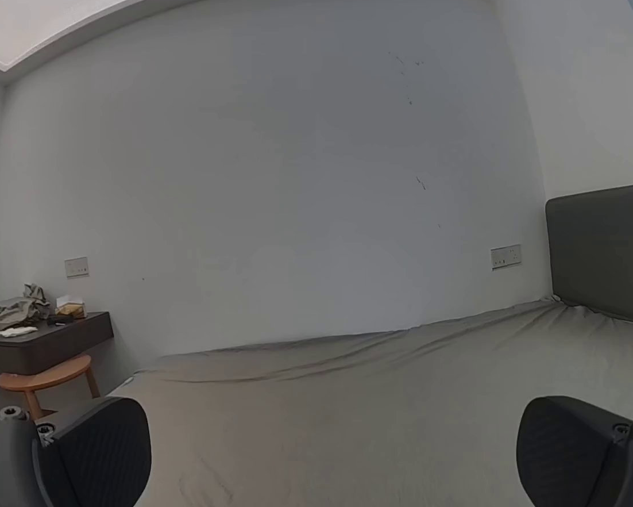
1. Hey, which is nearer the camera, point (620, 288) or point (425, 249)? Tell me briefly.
Measured from the camera, the closer of point (620, 288) and point (425, 249) is point (620, 288).
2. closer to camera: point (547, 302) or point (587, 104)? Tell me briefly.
Of point (547, 302) and point (587, 104), the lower depth value goes to point (587, 104).
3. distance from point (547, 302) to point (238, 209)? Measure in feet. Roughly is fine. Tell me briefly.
distance from point (547, 302) to point (238, 209) is roughly 5 feet
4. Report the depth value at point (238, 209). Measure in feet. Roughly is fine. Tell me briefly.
From the lens, point (238, 209) is about 5 feet away.
